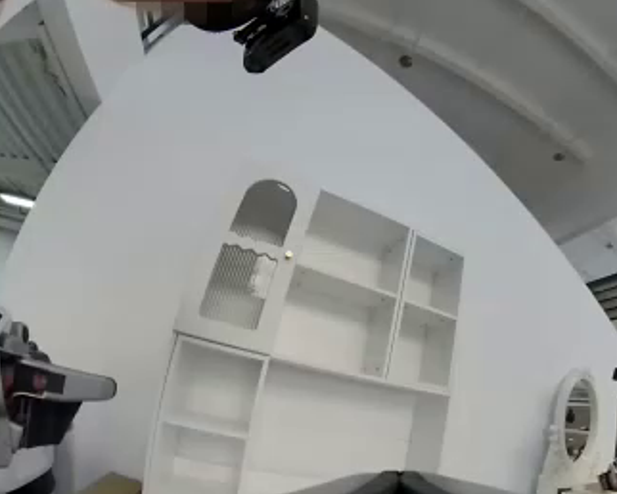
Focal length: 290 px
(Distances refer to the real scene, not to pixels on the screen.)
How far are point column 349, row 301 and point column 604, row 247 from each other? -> It comes to 5.817 m.
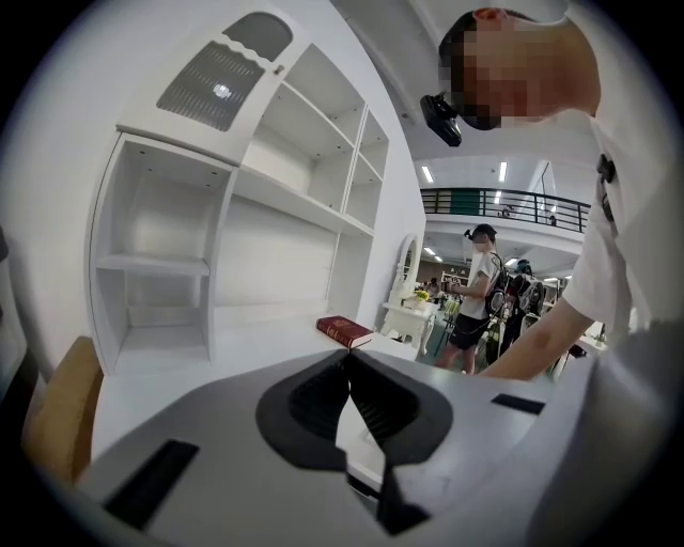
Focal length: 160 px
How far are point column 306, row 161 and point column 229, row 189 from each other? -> It comes to 0.532 m.
